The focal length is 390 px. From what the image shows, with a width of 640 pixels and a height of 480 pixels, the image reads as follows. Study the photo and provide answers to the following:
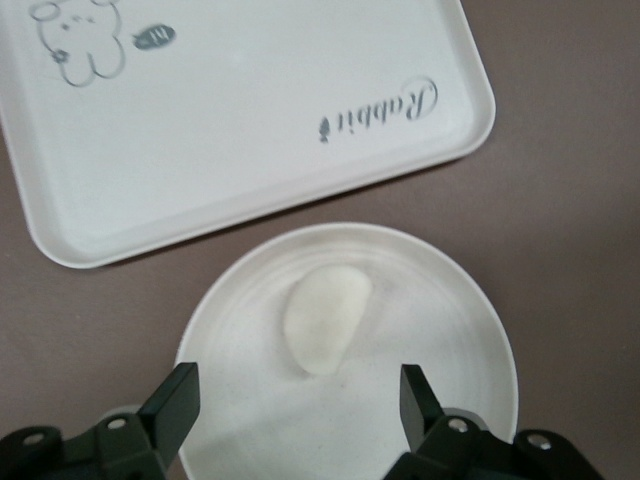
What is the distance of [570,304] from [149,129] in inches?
11.66

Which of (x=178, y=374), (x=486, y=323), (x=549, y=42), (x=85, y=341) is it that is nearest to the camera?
(x=178, y=374)

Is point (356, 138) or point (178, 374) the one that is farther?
point (356, 138)

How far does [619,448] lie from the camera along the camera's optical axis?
0.242m

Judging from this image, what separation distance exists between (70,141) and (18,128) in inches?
1.30

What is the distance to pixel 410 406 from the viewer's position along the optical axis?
13.5cm

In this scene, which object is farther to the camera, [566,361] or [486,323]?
[566,361]

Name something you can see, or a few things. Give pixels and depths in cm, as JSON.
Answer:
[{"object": "plate", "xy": [455, 300], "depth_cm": 22.6}]

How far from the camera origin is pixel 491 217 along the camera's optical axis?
0.252m

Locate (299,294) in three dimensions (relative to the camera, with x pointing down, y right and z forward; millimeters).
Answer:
(27, -13, 207)

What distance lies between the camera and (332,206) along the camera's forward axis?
251mm

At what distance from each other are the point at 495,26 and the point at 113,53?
0.848ft

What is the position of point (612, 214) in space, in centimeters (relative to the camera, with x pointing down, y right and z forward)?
(-2.0, 19.2, 25.4)

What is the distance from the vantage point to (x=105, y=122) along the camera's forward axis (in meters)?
0.250

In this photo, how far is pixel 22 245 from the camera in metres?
0.245

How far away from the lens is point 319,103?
0.256 m

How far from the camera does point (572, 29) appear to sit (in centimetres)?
26.4

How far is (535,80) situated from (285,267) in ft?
0.690
